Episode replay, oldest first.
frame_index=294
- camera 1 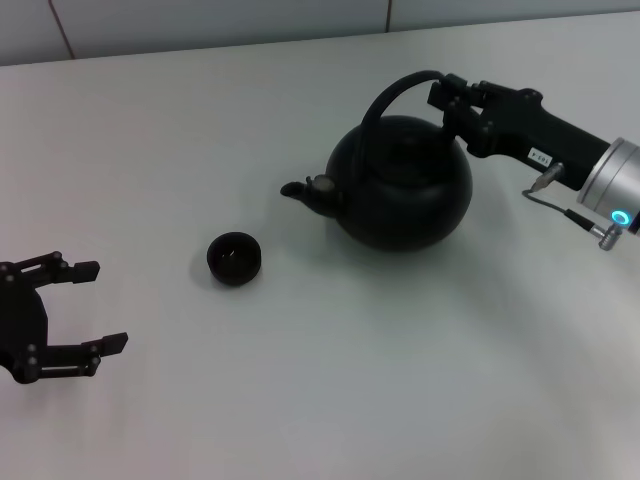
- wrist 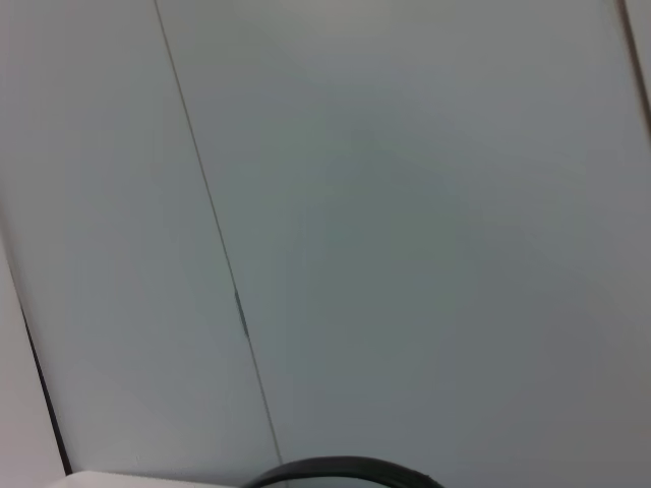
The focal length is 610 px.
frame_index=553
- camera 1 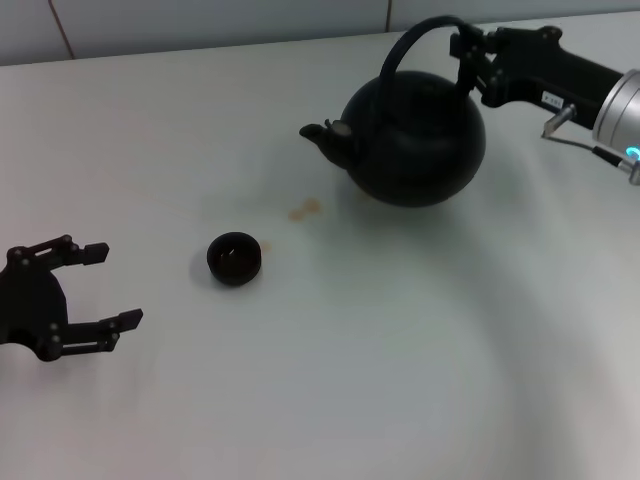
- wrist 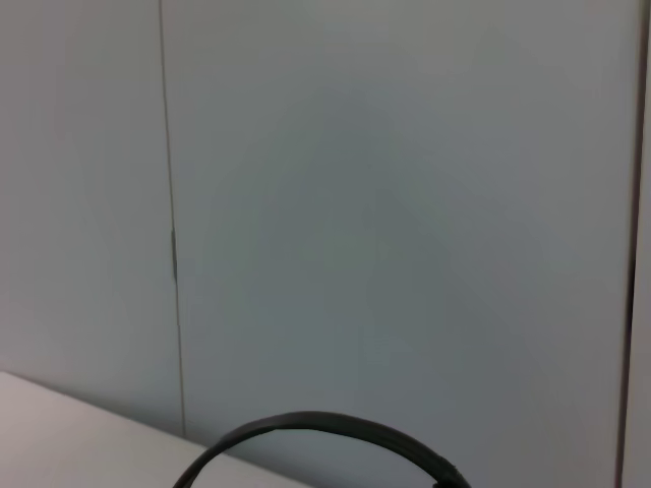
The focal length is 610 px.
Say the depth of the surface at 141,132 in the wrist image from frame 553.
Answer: 59.2 cm
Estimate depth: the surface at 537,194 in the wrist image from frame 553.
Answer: 39.8 cm
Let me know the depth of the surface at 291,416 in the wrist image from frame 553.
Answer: 53.7 cm
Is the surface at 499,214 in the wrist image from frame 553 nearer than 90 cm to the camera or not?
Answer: yes
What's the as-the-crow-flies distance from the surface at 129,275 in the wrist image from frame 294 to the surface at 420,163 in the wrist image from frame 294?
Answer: 39.7 cm
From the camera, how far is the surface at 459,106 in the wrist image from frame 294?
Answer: 45.1 cm
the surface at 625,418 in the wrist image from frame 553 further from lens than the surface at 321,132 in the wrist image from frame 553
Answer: no
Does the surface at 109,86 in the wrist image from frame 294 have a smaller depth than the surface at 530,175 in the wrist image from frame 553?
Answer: no
